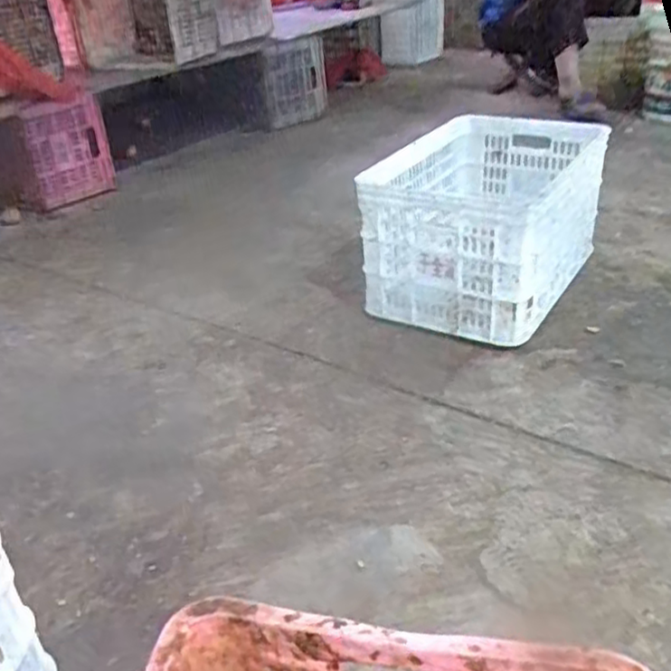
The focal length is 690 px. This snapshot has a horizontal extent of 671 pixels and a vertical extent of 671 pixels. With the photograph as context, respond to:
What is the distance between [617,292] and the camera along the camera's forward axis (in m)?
1.42

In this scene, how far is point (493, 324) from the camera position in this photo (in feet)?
4.11

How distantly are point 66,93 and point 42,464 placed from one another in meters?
1.14

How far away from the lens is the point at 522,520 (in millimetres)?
933

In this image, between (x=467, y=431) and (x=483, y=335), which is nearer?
(x=467, y=431)

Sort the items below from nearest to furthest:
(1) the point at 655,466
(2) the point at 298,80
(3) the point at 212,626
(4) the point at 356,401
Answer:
1. (3) the point at 212,626
2. (1) the point at 655,466
3. (4) the point at 356,401
4. (2) the point at 298,80

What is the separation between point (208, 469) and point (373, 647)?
24.04 inches

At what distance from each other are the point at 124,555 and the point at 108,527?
0.230ft

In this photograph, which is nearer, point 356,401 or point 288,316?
point 356,401

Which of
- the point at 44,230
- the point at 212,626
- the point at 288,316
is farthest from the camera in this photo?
the point at 44,230

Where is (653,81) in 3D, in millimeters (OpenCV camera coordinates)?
(1041, -831, 2273)

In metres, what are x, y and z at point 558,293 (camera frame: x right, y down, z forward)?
(0.440, -0.083, 1.370)

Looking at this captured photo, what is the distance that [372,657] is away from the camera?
0.51 m

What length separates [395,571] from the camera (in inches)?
35.08

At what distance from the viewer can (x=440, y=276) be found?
125.8cm

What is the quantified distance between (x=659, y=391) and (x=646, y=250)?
1.527ft

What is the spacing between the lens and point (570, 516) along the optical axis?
0.93m

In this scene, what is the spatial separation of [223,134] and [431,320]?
1497mm

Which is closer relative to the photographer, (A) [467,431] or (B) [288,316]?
(A) [467,431]

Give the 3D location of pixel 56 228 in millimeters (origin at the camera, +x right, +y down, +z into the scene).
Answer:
(-861, -331, 2142)

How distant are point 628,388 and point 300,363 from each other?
0.57m

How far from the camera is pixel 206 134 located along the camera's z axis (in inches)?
98.94

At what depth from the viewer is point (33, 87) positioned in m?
1.86
